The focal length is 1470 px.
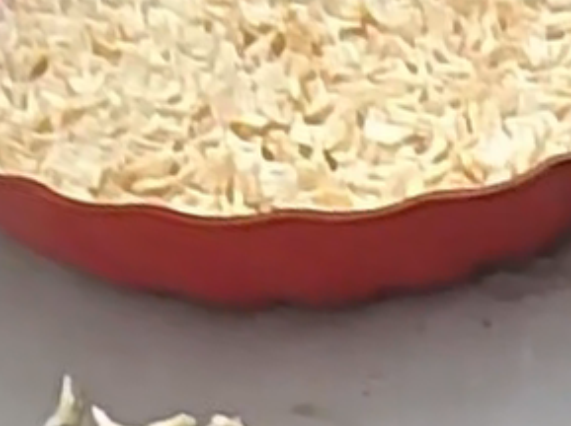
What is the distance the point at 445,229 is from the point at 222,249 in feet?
0.170

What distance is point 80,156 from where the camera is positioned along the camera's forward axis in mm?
399

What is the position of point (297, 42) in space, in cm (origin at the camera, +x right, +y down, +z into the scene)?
(0.4, -5.0, 43.6)

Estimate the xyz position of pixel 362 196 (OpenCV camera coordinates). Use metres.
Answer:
(0.020, -0.004, 0.391)

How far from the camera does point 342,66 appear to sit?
1.409 feet

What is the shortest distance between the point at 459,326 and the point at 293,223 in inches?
2.44

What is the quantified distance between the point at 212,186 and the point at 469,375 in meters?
0.088

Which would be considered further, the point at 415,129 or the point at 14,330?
the point at 415,129

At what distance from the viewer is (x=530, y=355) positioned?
0.360m

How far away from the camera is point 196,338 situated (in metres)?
0.366

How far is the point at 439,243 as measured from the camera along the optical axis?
346mm

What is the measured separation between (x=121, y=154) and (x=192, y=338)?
0.056 m

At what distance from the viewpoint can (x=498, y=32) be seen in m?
0.439

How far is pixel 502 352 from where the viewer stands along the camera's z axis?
0.361 m

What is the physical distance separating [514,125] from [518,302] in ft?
0.191

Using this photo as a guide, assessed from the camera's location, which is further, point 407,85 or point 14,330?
point 407,85

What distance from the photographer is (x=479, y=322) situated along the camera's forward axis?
0.370 meters

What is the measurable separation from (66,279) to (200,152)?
0.162ft

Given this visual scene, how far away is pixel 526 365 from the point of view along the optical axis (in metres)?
0.357

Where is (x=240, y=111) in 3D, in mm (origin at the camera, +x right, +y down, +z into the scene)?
(-12, -28, 409)
